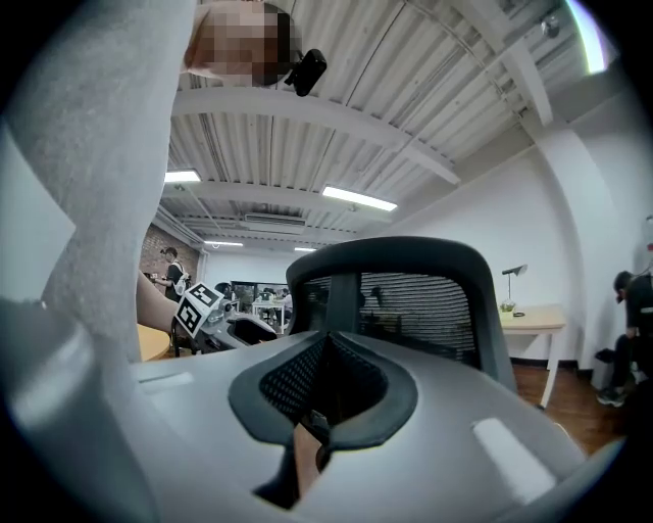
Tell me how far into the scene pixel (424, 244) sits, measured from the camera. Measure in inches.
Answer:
around 4.8 in
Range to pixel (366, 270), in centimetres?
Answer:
around 14.2 cm
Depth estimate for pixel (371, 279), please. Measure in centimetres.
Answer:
around 14.4 cm
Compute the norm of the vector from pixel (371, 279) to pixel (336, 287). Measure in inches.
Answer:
around 1.5 in
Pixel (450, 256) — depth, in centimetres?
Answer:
around 11.4 cm
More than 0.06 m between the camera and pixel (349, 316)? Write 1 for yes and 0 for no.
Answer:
1
